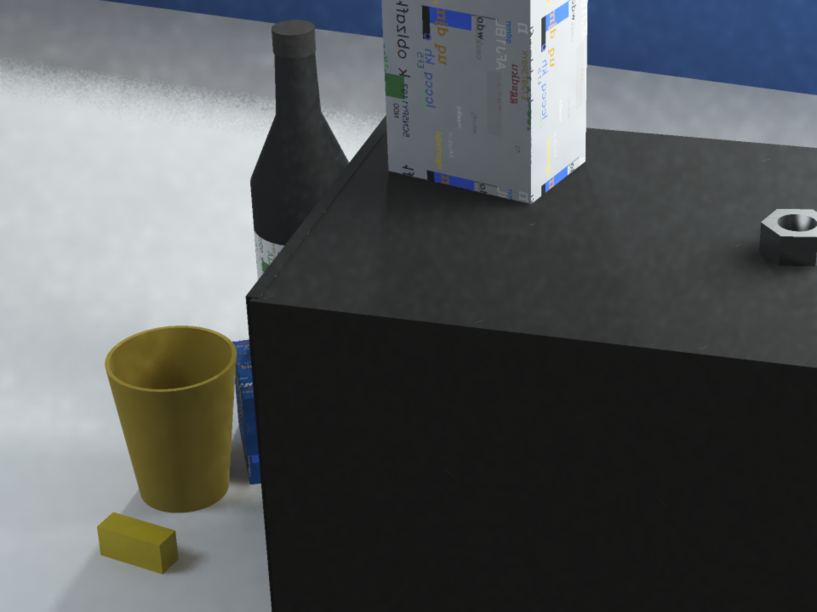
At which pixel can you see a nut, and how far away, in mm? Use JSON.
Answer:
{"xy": [790, 237], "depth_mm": 977}

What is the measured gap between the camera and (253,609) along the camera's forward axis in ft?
4.08

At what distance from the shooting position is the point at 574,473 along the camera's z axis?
96.2 cm

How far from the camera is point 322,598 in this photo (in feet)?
3.44

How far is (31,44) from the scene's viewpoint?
2.17 m

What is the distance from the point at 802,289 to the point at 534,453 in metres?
0.16

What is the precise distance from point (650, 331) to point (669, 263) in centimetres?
7.4

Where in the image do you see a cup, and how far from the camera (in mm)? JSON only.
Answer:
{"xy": [176, 420], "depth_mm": 1292}

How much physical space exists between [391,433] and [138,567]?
14.38 inches

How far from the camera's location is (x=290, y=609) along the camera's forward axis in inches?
41.74

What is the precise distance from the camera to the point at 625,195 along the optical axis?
41.88 inches

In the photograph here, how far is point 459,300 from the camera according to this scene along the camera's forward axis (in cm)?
96.3

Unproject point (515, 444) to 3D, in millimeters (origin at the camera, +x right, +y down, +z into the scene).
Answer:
(54, 70, 964)

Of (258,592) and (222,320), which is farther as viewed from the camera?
(222,320)

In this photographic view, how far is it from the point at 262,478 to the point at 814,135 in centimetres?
100.6

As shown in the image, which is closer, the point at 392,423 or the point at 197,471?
the point at 392,423

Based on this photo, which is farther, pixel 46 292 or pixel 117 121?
pixel 117 121

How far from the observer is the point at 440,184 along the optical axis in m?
1.08

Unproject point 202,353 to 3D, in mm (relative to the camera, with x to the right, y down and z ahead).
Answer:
(-146, 33, 1357)
